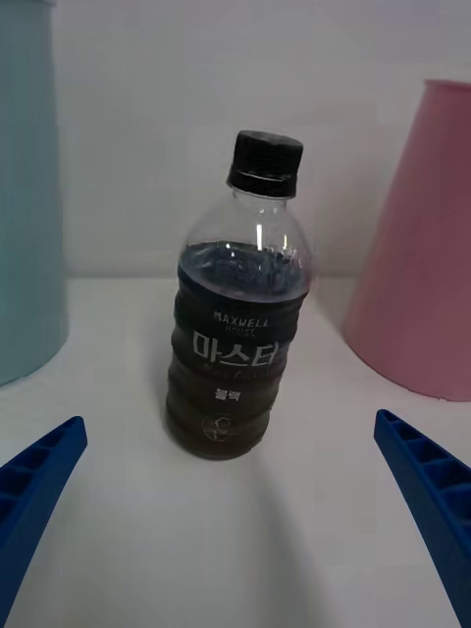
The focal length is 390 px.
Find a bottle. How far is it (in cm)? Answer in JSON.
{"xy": [238, 310], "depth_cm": 17.4}
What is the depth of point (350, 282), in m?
0.495
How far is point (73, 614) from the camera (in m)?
0.161
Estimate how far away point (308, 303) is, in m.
0.434
